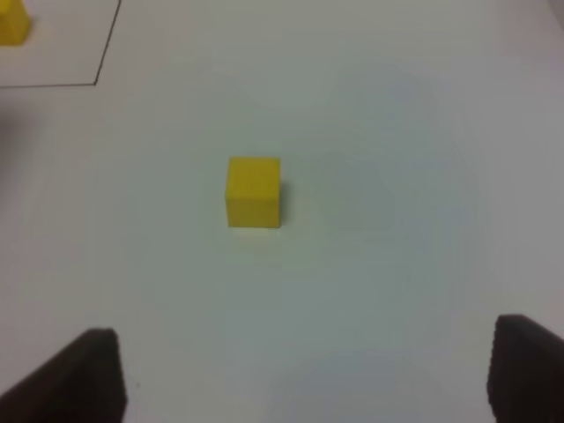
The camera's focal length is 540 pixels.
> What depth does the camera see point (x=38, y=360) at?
About 34.8cm
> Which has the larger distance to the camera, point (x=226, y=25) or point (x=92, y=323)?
Point (x=226, y=25)
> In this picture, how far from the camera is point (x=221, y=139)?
About 47.2cm
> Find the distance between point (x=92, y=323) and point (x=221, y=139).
About 19.1cm
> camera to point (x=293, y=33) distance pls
About 56.9cm
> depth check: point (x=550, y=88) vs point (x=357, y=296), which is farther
Point (x=550, y=88)
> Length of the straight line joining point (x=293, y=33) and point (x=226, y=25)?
About 7.2cm
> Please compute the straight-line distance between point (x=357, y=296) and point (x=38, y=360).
About 21.5cm
